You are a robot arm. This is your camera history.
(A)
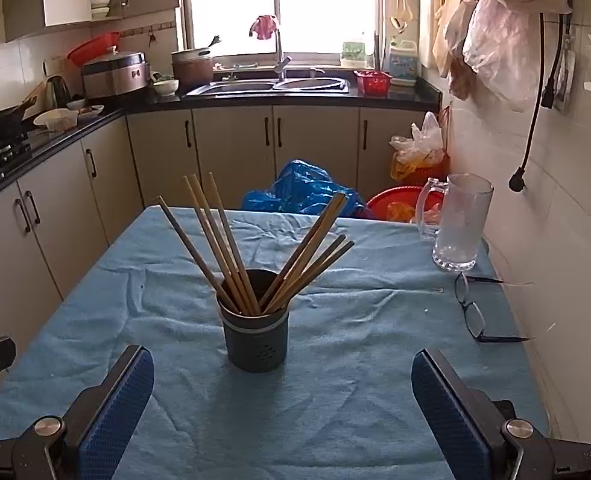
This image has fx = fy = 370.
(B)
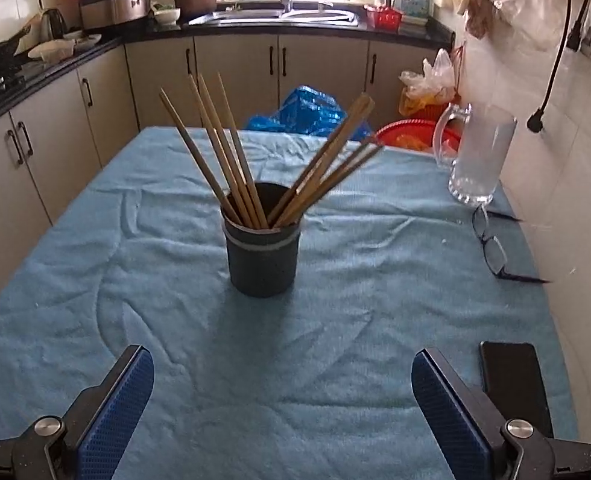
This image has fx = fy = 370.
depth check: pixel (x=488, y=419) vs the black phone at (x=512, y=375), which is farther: the black phone at (x=512, y=375)
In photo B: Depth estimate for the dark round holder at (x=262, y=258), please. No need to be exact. around 14 in
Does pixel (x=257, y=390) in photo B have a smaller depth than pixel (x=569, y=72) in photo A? yes
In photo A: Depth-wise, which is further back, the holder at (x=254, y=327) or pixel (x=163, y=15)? pixel (x=163, y=15)
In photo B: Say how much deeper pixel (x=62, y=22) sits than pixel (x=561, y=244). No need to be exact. around 32 in
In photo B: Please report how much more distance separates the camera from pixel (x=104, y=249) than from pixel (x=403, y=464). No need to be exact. around 7 in
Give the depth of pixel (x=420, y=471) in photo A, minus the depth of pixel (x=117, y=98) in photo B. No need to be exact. -45 in
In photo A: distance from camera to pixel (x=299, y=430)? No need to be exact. around 14 in
